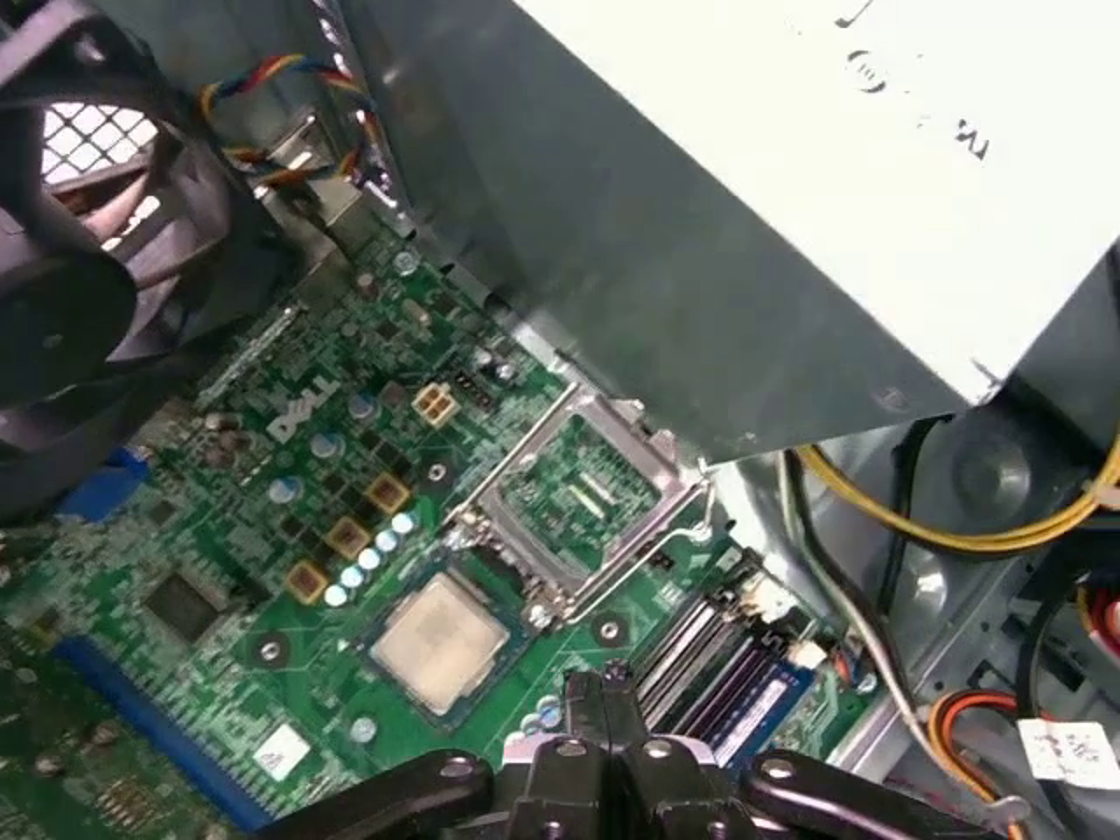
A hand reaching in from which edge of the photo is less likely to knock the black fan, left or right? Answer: right
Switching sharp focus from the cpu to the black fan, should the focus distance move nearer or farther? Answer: nearer
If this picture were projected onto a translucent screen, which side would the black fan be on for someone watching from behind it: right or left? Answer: right
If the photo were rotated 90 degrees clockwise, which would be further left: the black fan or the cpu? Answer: the cpu
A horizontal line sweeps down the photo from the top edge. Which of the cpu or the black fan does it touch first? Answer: the black fan
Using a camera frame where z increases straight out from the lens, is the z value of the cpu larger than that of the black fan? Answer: yes
